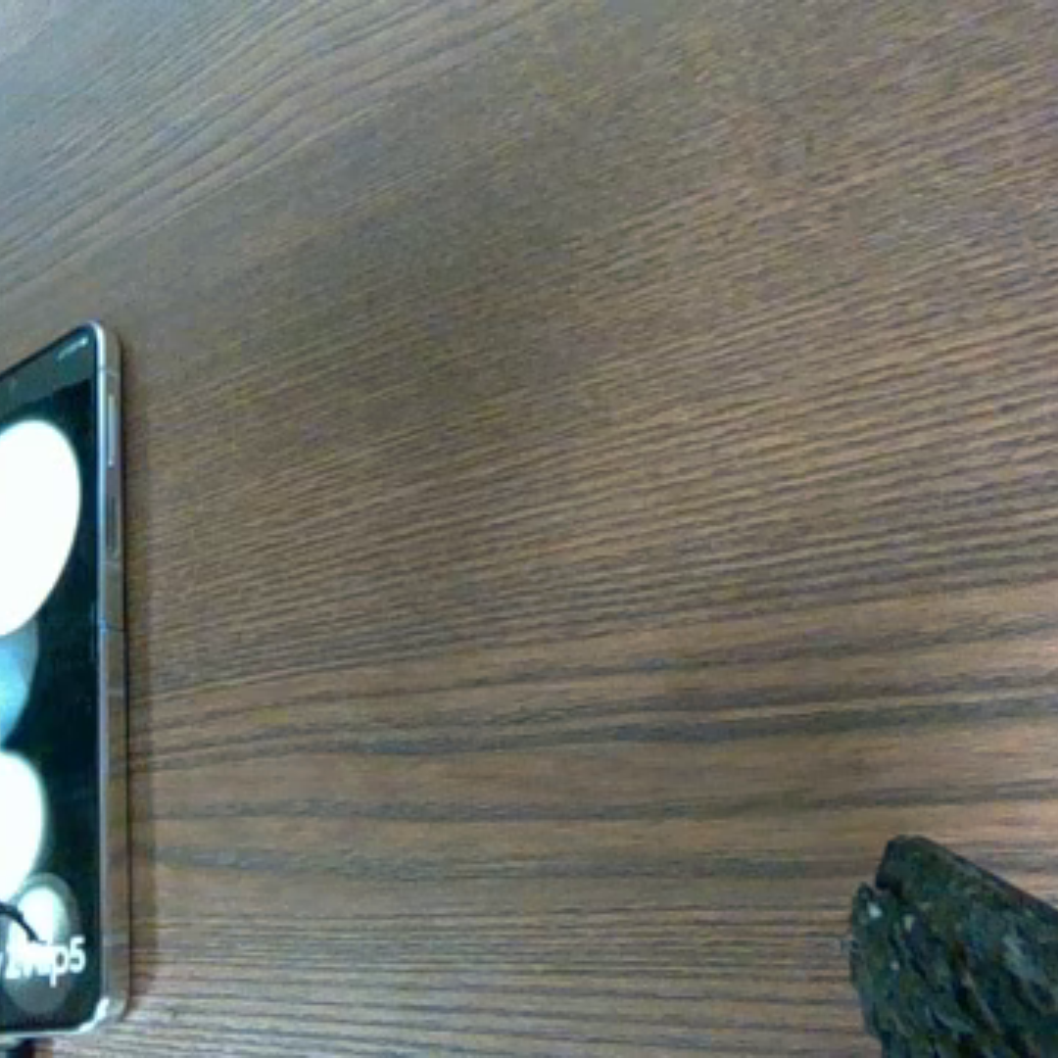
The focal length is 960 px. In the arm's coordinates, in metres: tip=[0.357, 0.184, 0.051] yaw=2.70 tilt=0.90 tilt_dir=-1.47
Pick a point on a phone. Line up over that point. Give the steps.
Phone: at (22, 792)
Going straight down, the gripper lands at: (641, 861)
Offset right in the picture ~ -0.145 m
Offset up in the picture ~ 0.012 m
Picture right, in the arm's axes = (cos(yaw), sin(yaw)) = (cos(2.70), sin(2.70)) = (-0.904, 0.427)
Picture up, in the arm's axes = (-sin(yaw), cos(yaw)) = (-0.427, -0.904)
Move = offset right * picture right + offset up * picture up = -0.145 * (-0.904, 0.427) + 0.012 * (-0.427, -0.904) = (0.126, -0.073) m
New position = tip + move = (0.357, 0.184) + (0.126, -0.073) = (0.483, 0.111) m
Distance to move = sqrt(0.126**2 + (-0.073)**2) = 0.146 m
Already lined up (within 0.02 m)? 0.146 >= 0.02, so no
